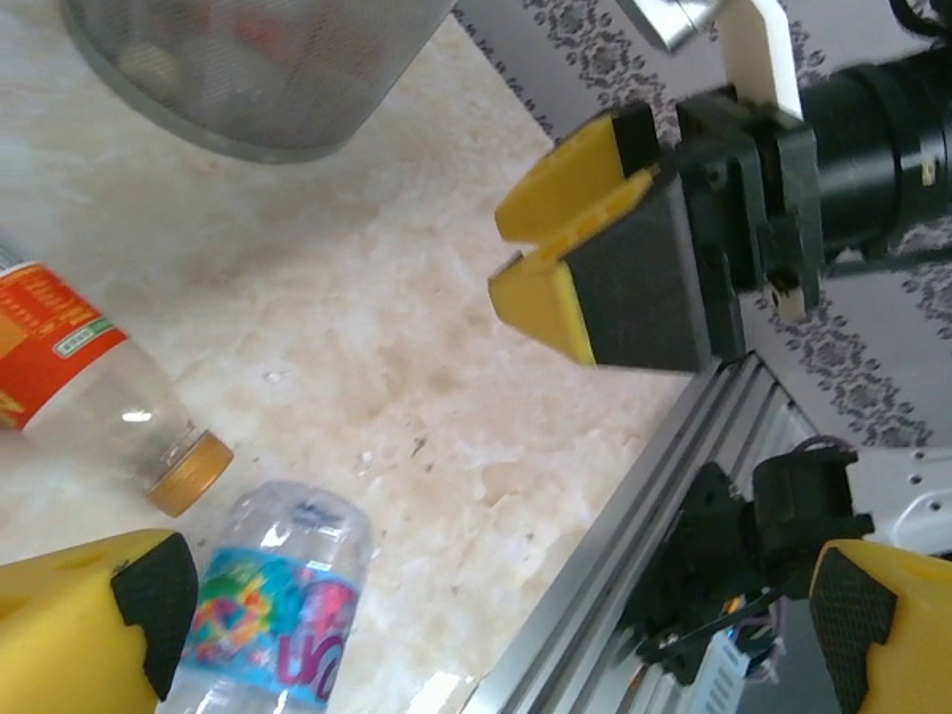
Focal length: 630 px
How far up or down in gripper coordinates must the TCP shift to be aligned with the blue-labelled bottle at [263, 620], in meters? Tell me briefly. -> Go 0.134 m down.
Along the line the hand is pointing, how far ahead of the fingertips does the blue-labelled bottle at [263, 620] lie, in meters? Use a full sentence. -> The fingertips would come level with the blue-labelled bottle at [263, 620] after a forward move of 0.100 m.
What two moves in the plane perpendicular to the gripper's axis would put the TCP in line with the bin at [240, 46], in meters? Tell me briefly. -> You'd move 0.150 m to the left and 0.066 m up.
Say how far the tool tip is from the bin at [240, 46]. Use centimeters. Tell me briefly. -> The bin at [240, 46] sits 35.8 cm from the gripper's fingertips.
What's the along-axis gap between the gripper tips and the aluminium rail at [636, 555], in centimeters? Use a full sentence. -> Looking down the gripper's axis, the fingertips are behind the aluminium rail at [636, 555] by 28.6 cm.
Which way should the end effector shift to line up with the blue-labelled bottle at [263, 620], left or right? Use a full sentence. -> Relative to my fingers, the blue-labelled bottle at [263, 620] is on my left.
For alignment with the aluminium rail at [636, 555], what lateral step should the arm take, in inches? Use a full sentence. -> The lateral move that lines the hand up with the aluminium rail at [636, 555] is 4.0 in to the right.
